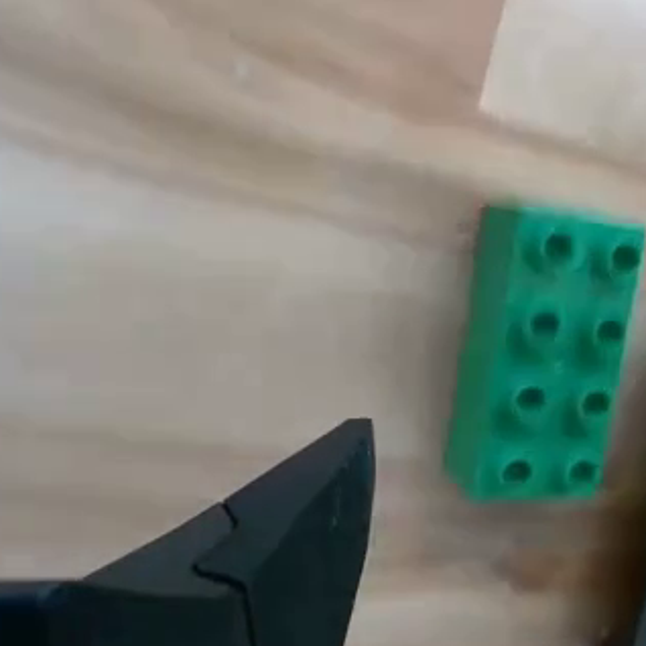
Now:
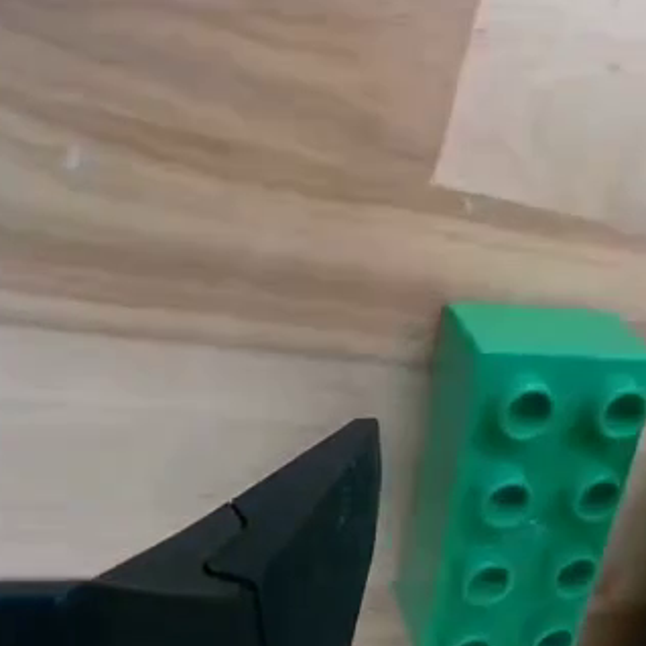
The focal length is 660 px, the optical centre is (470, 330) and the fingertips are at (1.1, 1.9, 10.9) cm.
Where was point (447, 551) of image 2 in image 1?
[502, 375]
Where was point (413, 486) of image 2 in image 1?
[462, 343]
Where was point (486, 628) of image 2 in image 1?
[528, 449]
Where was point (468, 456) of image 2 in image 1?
[517, 288]
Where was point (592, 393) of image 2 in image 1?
[600, 242]
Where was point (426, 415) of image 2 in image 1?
[471, 291]
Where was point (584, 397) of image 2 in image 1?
[595, 245]
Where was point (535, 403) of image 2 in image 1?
[562, 243]
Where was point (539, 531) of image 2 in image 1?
[562, 372]
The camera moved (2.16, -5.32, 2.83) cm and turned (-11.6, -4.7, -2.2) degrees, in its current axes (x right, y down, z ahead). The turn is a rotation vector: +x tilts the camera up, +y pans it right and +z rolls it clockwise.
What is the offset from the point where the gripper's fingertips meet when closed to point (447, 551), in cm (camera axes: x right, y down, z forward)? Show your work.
Same point in image 1: (502, 375)
Lens distortion: small
Corrected for the turn = (502, 375) rotated by (11.6, 4.7, 2.2) degrees = (558, 243)
Shift in y = 243 - 551 = -308 px
Pixels from centre = 243 - 330 = -87 px
Depth = (focal length · move down - pixels from centre · move ahead) / shift = (660 · (-5.32) - (-87) · 2.83) / (-308) = (-3511.2 - (-246.21)) / (-308) = -3264.99 / (-308) = 10.6 cm
Right of the camera = (x - centre x) · depth / focal length = (447 - 470) · 10.6 / 660 = -0.4 cm
Down from the camera = (y - centre y) · depth / focal length = (551 - 330) · 10.6 / 660 = 3.5 cm
Offset = (right, down, depth) - fingertips = (-0.4, 3.5, 10.6) - (1.1, 1.9, 10.9) = (-1.5, 1.6, -0.3) cm
Between the fingers? maybe
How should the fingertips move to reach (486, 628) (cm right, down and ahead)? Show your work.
Same point in image 1: (528, 449)
Lens distortion: small
Corrected for the turn = (528, 449) rotated by (11.6, 4.7, 2.2) degrees = (580, 318)
Shift in y = 318 - 628 = -310 px
Pixels from centre = 318 - 330 = -12 px
Depth = (focal length · move down - pixels from centre · move ahead) / shift = (660 · (-5.32) - (-12) · 2.83) / (-310) = (-3511.2 - (-33.96)) / (-310) = -3477.24 / (-310) = 11.2 cm
Right of the camera = (x - centre x) · depth / focal length = (486 - 470) · 11.2 / 660 = 0.3 cm
Down from the camera = (y - centre y) · depth / focal length = (628 - 330) · 11.2 / 660 = 5.1 cm
Offset = (right, down, depth) - fingertips = (0.3, 5.1, 11.2) - (1.1, 1.9, 10.9) = (-0.8, 3.2, 0.3) cm
Between the fingers? no
